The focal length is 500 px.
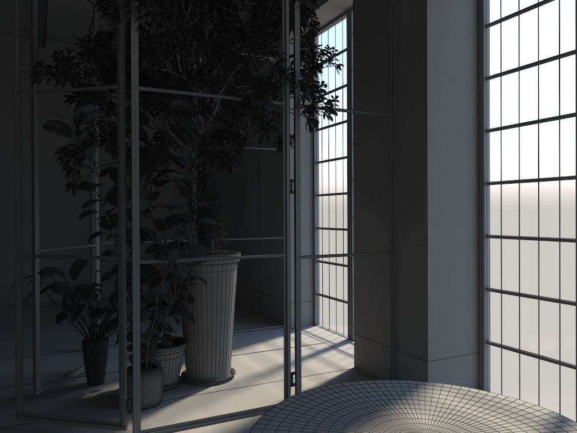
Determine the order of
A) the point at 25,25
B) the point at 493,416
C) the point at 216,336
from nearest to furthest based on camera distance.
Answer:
1. the point at 493,416
2. the point at 216,336
3. the point at 25,25

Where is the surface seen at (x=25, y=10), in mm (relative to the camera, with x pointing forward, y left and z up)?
(7073, 3729, 2907)

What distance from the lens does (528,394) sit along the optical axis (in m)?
3.67

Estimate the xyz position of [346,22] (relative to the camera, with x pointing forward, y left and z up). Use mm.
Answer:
(5729, -669, 2219)

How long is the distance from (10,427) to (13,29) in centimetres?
269

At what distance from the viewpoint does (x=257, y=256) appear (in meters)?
3.58

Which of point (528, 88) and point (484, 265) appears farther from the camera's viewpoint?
point (484, 265)

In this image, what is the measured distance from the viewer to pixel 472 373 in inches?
158

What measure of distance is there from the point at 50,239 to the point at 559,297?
755 centimetres

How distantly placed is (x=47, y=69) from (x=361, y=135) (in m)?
2.63

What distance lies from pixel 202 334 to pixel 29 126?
5793 millimetres

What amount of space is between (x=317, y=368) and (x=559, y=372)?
203 cm

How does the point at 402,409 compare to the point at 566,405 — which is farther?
the point at 566,405

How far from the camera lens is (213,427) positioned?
11.1ft

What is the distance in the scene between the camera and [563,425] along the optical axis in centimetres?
250

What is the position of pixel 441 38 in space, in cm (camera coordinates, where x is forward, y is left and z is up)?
(385, -118, 137)

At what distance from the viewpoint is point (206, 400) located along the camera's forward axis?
3.87m

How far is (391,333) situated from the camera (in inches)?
162

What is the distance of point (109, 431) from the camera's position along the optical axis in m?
3.33

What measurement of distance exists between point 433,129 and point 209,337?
2474 mm

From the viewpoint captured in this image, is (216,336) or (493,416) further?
(216,336)

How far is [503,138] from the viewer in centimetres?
385

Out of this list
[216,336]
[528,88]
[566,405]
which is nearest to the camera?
[566,405]
